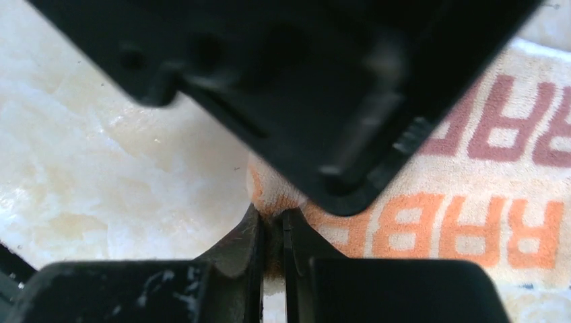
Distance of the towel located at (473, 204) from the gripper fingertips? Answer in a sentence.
The towel is located 10.7cm from the end effector's fingertips.
